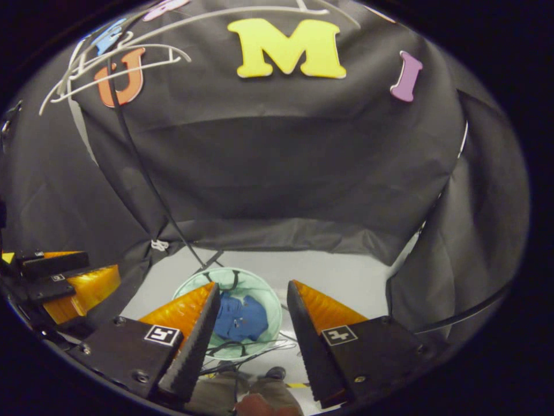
**Question:** Based on this photo, what's the distance between the spot at pixel 201,131 and the spot at pixel 134,126?
[A] 31.3 cm [B] 14.5 cm
**Answer:** A

**Question:** Relative to the camera, is the spot at pixel 134,126 farther off than the spot at pixel 313,333?
[A] No [B] Yes
**Answer:** B

**Question:** What's the camera depth reading for the spot at pixel 150,295?
[A] 91.9 cm [B] 185.4 cm
**Answer:** A

